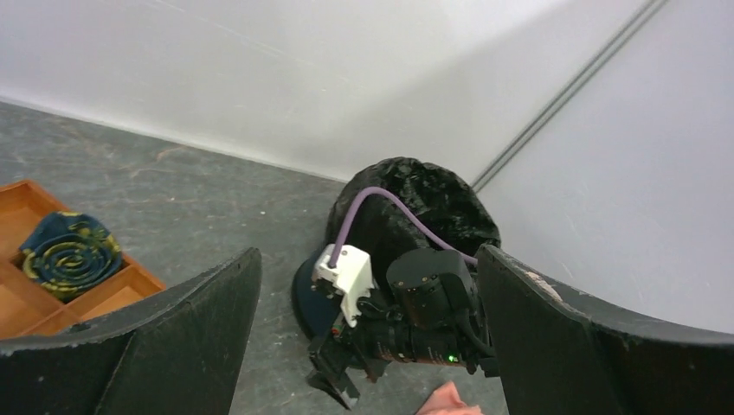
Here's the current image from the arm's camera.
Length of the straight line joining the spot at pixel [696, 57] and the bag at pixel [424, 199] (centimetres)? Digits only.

67.7

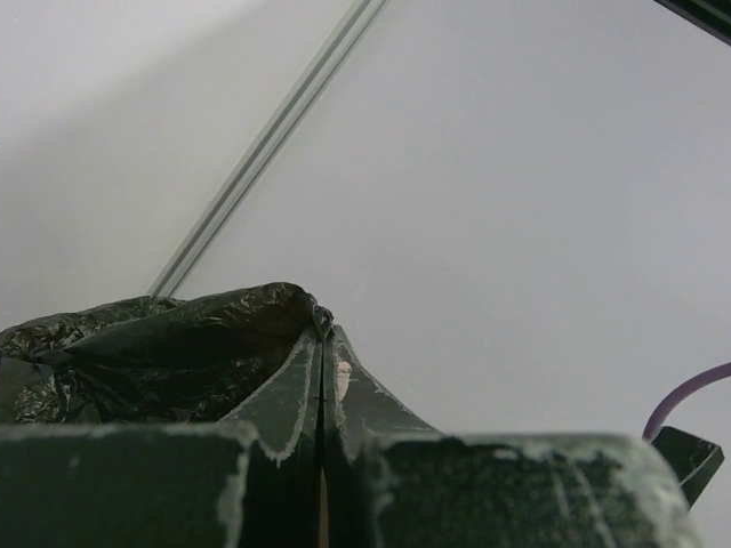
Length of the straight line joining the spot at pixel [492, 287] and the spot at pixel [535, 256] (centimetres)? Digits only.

6.4

